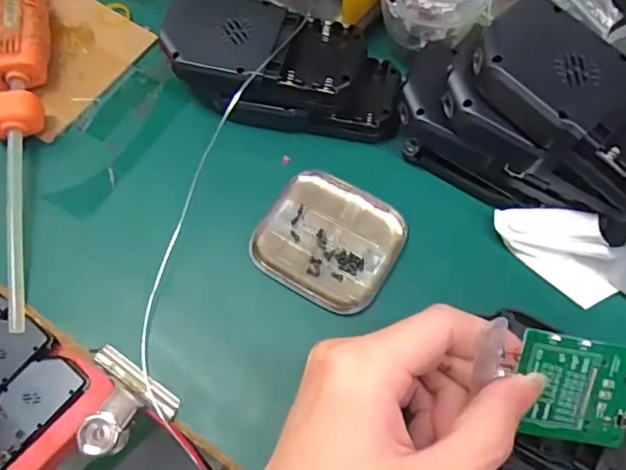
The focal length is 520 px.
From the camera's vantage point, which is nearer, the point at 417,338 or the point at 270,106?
the point at 417,338

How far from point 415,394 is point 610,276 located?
131 millimetres

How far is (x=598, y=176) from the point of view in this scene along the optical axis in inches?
9.27

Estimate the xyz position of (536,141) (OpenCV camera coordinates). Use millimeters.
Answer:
(104, -44, 247)

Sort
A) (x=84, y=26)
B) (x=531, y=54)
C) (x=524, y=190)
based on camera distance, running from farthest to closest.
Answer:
(x=84, y=26) > (x=524, y=190) > (x=531, y=54)

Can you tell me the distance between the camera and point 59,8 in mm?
350

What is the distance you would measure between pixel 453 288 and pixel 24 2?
311 mm

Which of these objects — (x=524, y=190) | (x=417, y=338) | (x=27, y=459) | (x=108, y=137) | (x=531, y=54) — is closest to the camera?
(x=417, y=338)

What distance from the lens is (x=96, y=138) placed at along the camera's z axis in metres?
0.313

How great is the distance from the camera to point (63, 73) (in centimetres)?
33.1

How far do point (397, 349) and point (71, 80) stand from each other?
0.272 meters

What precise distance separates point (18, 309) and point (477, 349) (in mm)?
226

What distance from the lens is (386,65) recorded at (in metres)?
0.323

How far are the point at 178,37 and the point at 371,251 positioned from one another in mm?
163

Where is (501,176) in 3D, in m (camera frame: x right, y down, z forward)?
(0.100, -0.031, 0.281)

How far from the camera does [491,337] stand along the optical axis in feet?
0.671

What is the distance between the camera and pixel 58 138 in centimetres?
31.2

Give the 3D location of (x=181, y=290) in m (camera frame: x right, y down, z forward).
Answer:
(-0.070, 0.030, 0.273)

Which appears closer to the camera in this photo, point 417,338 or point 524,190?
point 417,338

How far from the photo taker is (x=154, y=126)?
1.044ft

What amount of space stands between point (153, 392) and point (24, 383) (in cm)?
31.7

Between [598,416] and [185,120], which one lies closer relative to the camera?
[598,416]

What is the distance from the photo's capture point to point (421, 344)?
0.639ft
